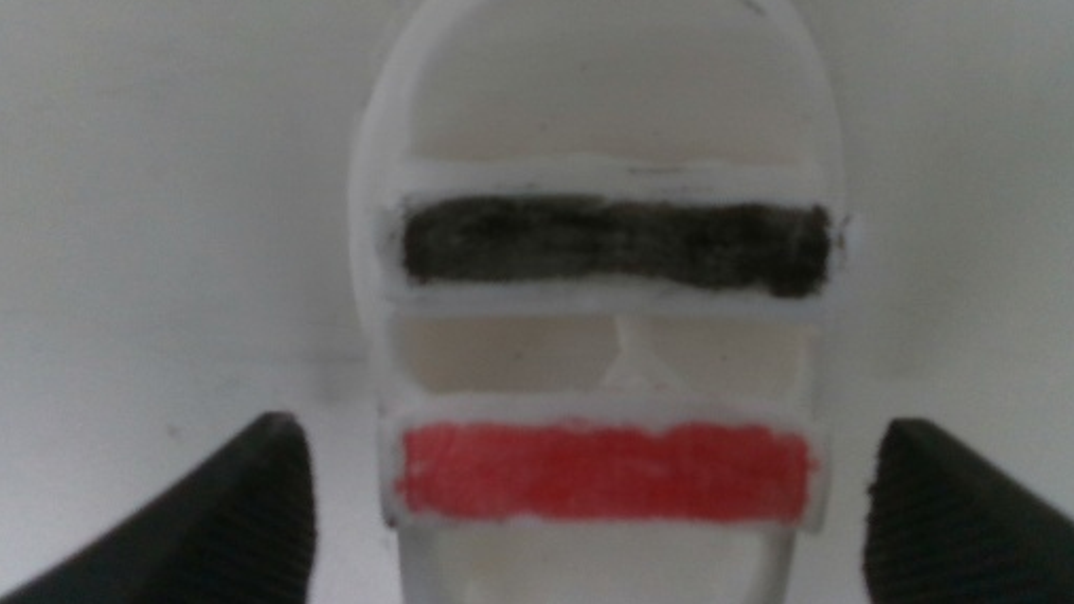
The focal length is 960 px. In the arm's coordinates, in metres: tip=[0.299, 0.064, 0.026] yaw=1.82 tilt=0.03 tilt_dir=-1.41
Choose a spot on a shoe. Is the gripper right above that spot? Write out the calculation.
Shoe: pixel (600, 316)
Spot straight below the gripper: (593, 484)
Offset right in the picture ≈ 0.000 m
Offset up in the picture ≈ 0.025 m
Picture right, in the arm's axes = (cos(yaw), sin(yaw)) = (cos(1.82), sin(1.82)) = (-0.247, 0.969)
Picture up, in the arm's axes = (-sin(yaw), cos(yaw)) = (-0.969, -0.247)
Move = offset right * picture right + offset up * picture up = 0.000 * (-0.247, 0.969) + 0.025 * (-0.969, -0.247) = (-0.024, -0.006) m
Goal = tip + move = (0.299, 0.064) + (-0.024, -0.006) = (0.275, 0.058) m
Distance to move = sqrt((-0.024)^2 + (-0.006)^2) = 0.025 m
Lined up (within 0.02 m)? 0.025 >= 0.02, so no
